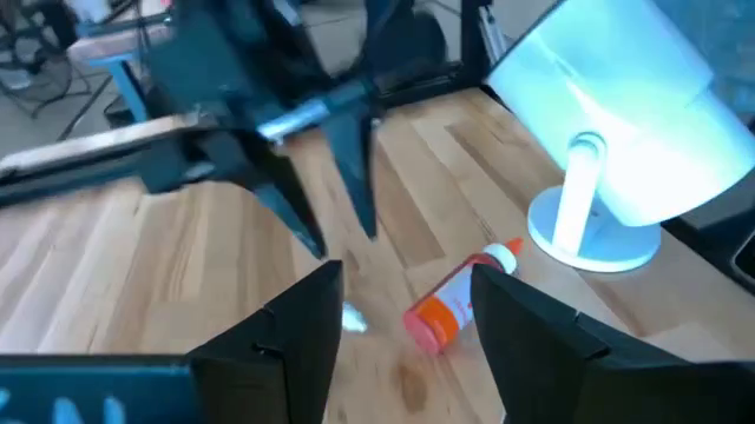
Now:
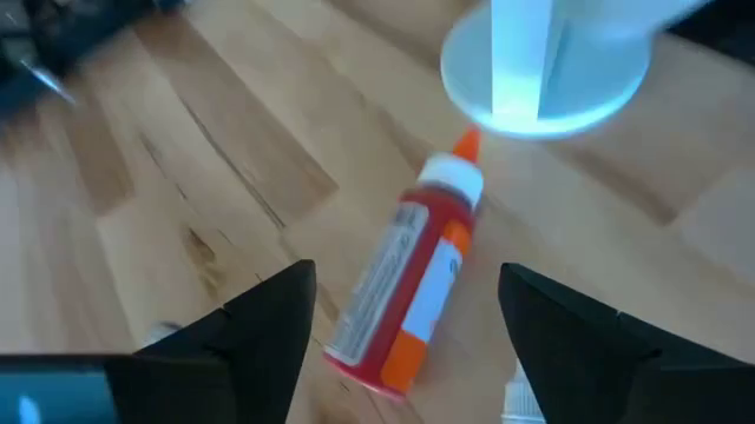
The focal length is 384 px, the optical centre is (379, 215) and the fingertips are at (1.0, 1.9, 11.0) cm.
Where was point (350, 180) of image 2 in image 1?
[455, 254]
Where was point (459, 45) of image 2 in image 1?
[542, 202]
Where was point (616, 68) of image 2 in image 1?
[633, 245]
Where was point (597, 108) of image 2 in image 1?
[616, 262]
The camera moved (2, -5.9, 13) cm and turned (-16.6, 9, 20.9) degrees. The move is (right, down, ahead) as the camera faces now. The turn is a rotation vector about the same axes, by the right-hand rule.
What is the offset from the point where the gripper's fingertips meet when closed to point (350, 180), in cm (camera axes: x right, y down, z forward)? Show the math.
Same point in image 1: (455, 254)
Lens distortion: small
Without the rotation = (455, 254) rotated by (16.6, -9, -20.9) degrees = (384, 125)
Parallax in y = 125 - 180 = -55 px
Pixels from centre = 125 - 215 = -90 px
Depth = (focal length · move down - pixels from centre · move ahead) / parallax = (384 · (-5.9) - (-90) · 13) / (-55) = (-2265.6 - (-1170)) / (-55) = -1095.6 / (-55) = 19.9 cm
Right of the camera = (x - centre x) · depth / focal length = (350 - 379) · 19.9 / 384 = -1.5 cm
Down from the camera = (y - centre y) · depth / focal length = (180 - 215) · 19.9 / 384 = -1.8 cm
Offset = (right, down, depth) - fingertips = (-1.5, -1.8, 19.9) - (1.0, 1.9, 11.0) = (-2.5, -3.7, 8.9) cm
Between the fingers? no
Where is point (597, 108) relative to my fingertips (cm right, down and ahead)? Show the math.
Same point in image 1: (616, 262)
Lens distortion: small
Without the rotation = (616, 262) rotated by (16.6, -9, -20.9) degrees = (529, 79)
Parallax in x = 529 - 597 = -68 px
Pixels from centre = 529 - 379 = 150 px
Depth = (focal length · move right - pixels from centre · move ahead) / parallax = (384 · 2 - 150 · 13) / (-68) = (768 - 1950) / (-68) = -1182 / (-68) = 17.4 cm
Right of the camera = (x - centre x) · depth / focal length = (597 - 379) · 17.4 / 384 = 9.9 cm
Down from the camera = (y - centre y) · depth / focal length = (108 - 215) · 17.4 / 384 = -4.8 cm
Offset = (right, down, depth) - fingertips = (9.9, -4.8, 17.4) - (1.0, 1.9, 11.0) = (8.9, -6.7, 6.4) cm
Between the fingers? no
